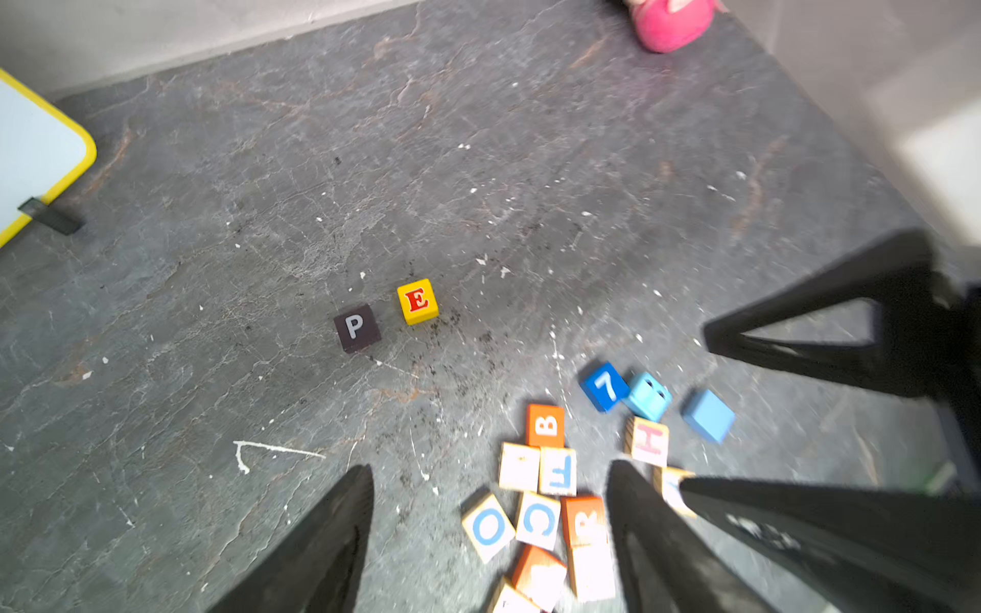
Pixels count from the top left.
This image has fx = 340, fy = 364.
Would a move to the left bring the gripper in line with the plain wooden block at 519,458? no
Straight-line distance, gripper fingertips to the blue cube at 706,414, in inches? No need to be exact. 11 inches
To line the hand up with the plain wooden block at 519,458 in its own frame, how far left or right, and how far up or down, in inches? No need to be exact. right by 1 inch, then down by 6 inches
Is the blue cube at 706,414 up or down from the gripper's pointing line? down
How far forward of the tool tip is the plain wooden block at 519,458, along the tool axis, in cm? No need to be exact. 12 centimetres
